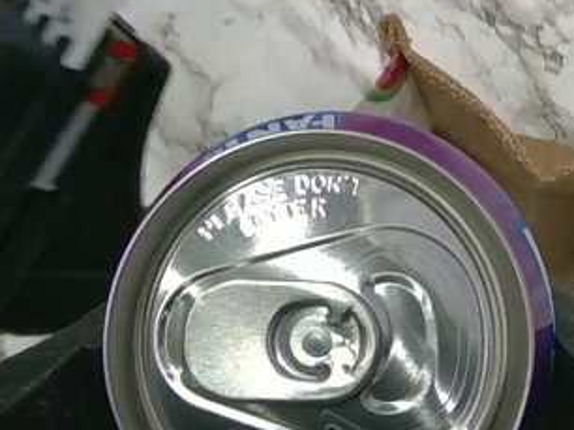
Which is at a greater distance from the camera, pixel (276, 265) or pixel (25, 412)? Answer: Pixel (276, 265)
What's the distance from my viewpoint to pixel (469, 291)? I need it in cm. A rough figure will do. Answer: Approximately 10 centimetres
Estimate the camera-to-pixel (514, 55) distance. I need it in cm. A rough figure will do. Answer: Approximately 38 centimetres
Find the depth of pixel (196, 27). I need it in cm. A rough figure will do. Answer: Approximately 43 centimetres
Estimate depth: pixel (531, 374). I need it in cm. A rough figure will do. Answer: Approximately 10 centimetres
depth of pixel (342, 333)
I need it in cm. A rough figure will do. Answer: Approximately 10 centimetres
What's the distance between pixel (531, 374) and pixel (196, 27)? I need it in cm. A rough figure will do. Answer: Approximately 37 centimetres
